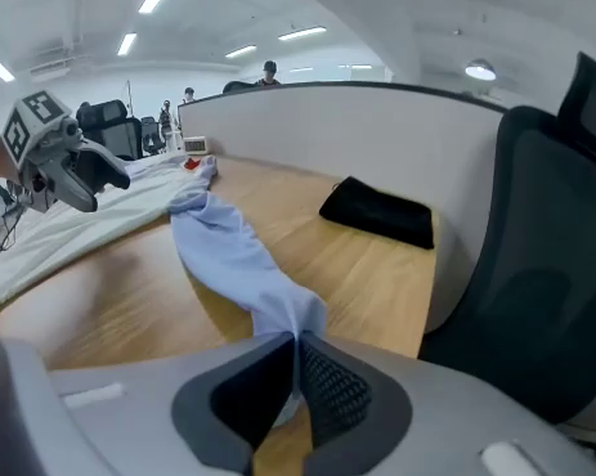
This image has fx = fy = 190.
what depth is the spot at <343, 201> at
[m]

About 0.333 m

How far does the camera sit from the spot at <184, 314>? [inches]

About 6.2 in

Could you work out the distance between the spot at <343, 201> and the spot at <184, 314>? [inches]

About 11.3 in

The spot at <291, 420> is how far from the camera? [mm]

About 109 mm

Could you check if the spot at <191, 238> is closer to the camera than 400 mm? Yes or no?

Yes

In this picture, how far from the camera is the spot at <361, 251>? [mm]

About 250 mm

